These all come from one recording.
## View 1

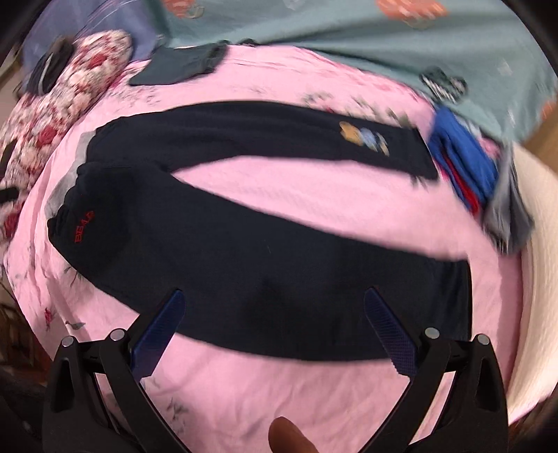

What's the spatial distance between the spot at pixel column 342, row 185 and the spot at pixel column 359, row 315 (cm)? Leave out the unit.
16.2
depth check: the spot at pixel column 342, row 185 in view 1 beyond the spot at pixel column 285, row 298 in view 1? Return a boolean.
true
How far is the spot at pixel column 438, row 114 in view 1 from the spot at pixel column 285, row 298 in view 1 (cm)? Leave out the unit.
45.4
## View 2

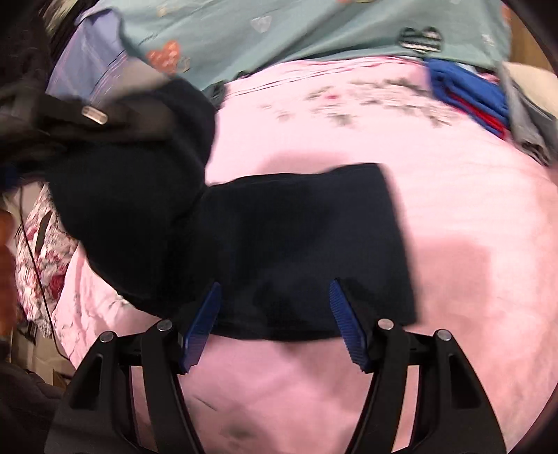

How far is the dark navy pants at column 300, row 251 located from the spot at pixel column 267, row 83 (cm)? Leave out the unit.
47.1
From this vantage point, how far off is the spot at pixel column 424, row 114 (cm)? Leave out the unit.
24.4
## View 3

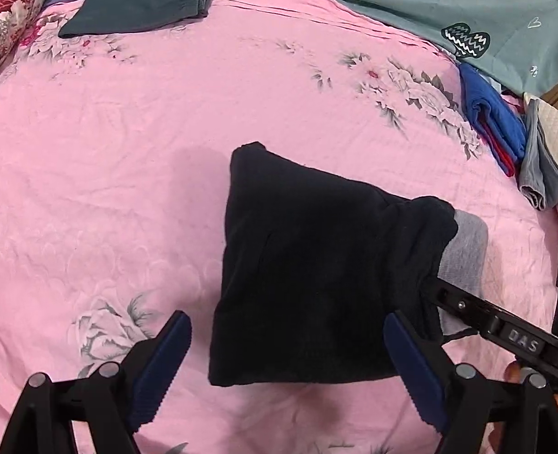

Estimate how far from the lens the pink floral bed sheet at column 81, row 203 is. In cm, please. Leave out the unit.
21.3
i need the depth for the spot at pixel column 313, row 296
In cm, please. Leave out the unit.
17.6
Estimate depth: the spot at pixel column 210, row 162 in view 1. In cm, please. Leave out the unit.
27.7
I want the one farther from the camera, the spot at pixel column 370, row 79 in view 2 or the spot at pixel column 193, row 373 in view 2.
spot at pixel column 370, row 79 in view 2
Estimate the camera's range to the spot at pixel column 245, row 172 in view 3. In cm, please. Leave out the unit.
20.4
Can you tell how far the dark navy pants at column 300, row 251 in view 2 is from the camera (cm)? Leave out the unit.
17.4
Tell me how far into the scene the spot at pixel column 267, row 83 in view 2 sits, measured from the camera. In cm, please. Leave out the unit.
44.7
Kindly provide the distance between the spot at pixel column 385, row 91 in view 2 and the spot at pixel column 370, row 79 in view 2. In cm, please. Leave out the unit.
6.3
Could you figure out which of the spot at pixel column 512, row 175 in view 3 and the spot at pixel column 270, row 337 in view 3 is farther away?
spot at pixel column 512, row 175 in view 3
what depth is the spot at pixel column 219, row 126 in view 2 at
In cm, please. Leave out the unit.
40.5
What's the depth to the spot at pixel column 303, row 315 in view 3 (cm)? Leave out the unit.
17.2
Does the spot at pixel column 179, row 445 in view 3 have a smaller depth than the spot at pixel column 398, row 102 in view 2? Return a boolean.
true
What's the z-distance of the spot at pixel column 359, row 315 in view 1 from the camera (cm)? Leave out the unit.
19.0
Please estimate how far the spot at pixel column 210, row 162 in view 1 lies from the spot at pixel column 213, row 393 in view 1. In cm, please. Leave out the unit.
28.0
